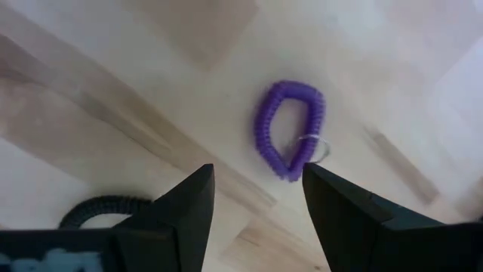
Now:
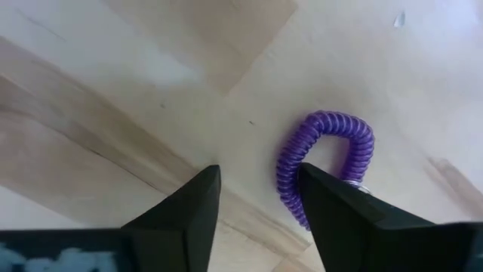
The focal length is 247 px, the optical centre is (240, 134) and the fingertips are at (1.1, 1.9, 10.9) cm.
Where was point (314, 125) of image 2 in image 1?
[279, 92]
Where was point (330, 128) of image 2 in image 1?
[291, 94]
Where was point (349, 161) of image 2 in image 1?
[308, 120]
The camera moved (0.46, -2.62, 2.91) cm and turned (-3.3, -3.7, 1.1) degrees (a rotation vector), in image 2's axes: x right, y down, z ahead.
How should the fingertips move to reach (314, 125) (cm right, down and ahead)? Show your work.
Same point in image 1: (279, 92)
Lens distortion: small
Without the rotation = (279, 92) rotated by (3.3, 3.7, -1.1) degrees = (295, 76)
Parallax in y = 76 − 125 = -49 px
Pixels from centre = 76 − 134 = -58 px
Depth = (focal length × move down − pixels from centre × move ahead) / parallax = (247 × (-2.62) − (-58) × 2.91) / (-49) = (-647.14 − (-168.78)) / (-49) = -478.36 / (-49) = 9.8 cm
Right of the camera = (x − centre x) × depth / focal length = (314 − 240) × 9.8 / 247 = 2.9 cm
Down from the camera = (y − centre y) × depth / focal length = (125 − 134) × 9.8 / 247 = -0.4 cm
From the fingertips = (right, down, depth) − fingertips = (2.9, -0.4, 9.8) − (1.1, 1.9, 10.9) = (1.8, -2.3, -1.1) cm
Between the fingers? no
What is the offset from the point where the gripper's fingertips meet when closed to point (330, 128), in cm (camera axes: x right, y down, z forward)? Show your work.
Same point in image 1: (291, 94)
Lens distortion: small
Without the rotation = (291, 94) rotated by (3.3, 3.7, -1.1) degrees = (308, 77)
Parallax in y = 77 − 128 = -51 px
Pixels from centre = 77 − 134 = -57 px
Depth = (focal length × move down − pixels from centre × move ahead) / parallax = (247 × (-2.62) − (-57) × 2.91) / (-51) = (-647.14 − (-165.87)) / (-51) = -481.27 / (-51) = 9.4 cm
Right of the camera = (x − centre x) × depth / focal length = (330 − 240) × 9.4 / 247 = 3.4 cm
Down from the camera = (y − centre y) × depth / focal length = (128 − 134) × 9.4 / 247 = -0.2 cm
From the fingertips = (right, down, depth) − fingertips = (3.4, -0.2, 9.4) − (1.1, 1.9, 10.9) = (2.3, -2.1, -1.5) cm
Between the fingers? no
